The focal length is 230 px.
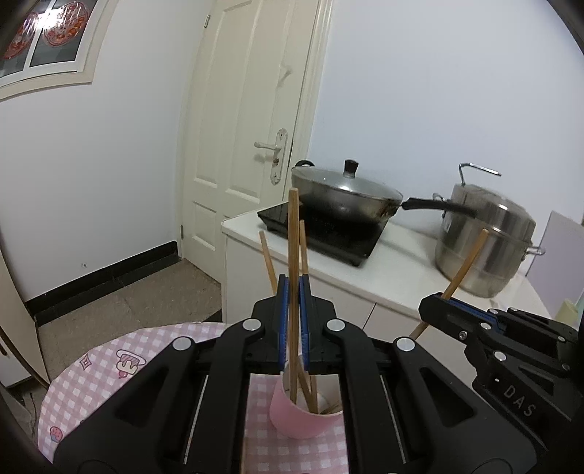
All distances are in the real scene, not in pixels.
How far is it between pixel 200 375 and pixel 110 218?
1517 mm

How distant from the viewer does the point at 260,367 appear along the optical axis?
6.6 centimetres

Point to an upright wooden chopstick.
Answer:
[293, 226]

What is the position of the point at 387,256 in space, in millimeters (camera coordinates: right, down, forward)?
(235, 78, 533)

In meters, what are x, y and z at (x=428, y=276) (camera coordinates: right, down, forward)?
(0.325, 0.123, 0.468)

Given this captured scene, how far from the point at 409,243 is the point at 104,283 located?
1.729m

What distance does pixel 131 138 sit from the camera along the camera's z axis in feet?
3.397

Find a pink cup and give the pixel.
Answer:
(292,419)

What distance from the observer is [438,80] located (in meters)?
0.558

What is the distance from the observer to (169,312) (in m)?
1.094

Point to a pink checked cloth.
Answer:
[91, 379]

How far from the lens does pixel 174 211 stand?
1.518 meters

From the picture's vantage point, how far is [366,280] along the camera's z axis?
16.57 inches

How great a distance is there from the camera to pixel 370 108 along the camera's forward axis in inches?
28.47

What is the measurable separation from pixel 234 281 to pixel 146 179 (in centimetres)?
114.0

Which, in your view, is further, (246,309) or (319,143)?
(319,143)

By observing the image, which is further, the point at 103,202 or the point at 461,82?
the point at 103,202

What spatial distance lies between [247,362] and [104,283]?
1.655m

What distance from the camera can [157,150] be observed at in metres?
1.230

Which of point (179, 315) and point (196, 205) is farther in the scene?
point (196, 205)
